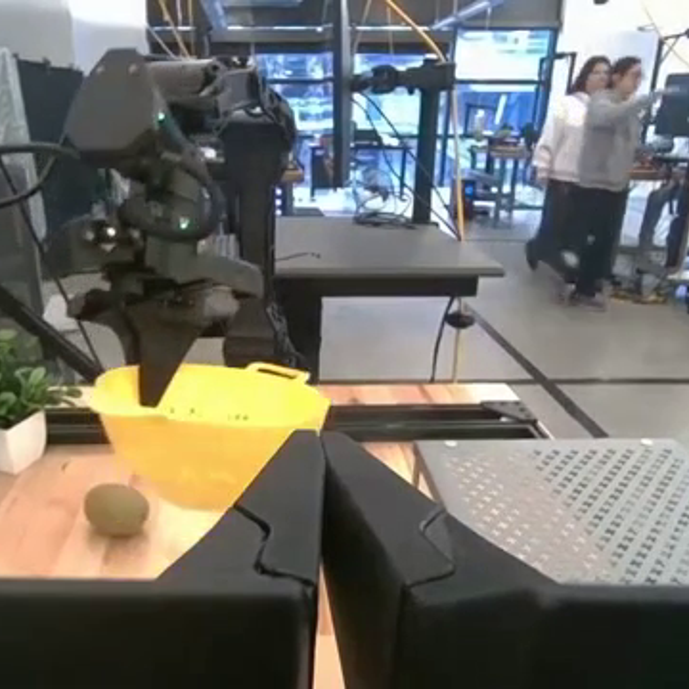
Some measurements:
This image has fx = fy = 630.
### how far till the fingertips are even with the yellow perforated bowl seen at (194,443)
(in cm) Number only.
21.4

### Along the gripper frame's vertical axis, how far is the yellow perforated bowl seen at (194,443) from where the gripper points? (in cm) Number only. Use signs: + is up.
-11.6

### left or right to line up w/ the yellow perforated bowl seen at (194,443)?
left

